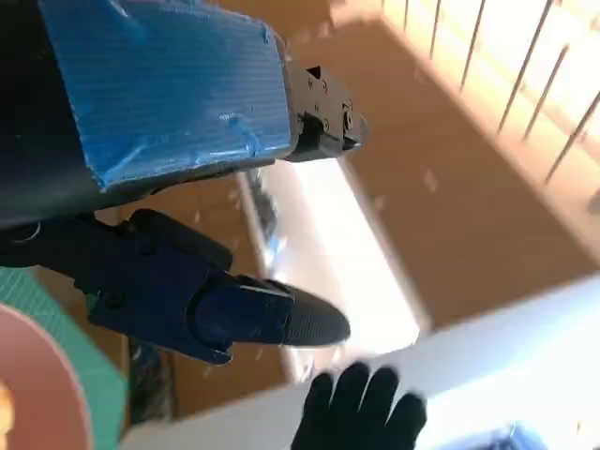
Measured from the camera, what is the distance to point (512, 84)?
8.979 feet

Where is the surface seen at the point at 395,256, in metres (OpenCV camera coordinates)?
(0.493, 0.148, 1.881)

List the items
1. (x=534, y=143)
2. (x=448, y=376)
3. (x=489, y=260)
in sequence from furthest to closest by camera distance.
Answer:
1. (x=534, y=143)
2. (x=489, y=260)
3. (x=448, y=376)

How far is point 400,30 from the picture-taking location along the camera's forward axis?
2899mm

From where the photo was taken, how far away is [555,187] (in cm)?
232.7

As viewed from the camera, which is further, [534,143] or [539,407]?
[534,143]

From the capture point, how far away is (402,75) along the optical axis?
2556 millimetres

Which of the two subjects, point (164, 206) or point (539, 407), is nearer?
point (539, 407)

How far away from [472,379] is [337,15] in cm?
291.9

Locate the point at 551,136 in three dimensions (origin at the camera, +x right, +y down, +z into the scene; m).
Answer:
(1.744, -0.628, 2.511)

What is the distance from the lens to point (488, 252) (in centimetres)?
182.4

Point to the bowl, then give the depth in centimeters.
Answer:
(33, 395), 28.7 centimeters

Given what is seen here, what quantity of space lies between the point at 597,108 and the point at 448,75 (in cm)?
97.3

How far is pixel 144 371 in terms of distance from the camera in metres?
1.350

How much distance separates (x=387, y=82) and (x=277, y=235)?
1366 mm

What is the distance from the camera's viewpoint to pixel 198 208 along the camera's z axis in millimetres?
2016

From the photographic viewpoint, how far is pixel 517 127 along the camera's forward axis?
256.5 centimetres

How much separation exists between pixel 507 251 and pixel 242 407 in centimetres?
155.6
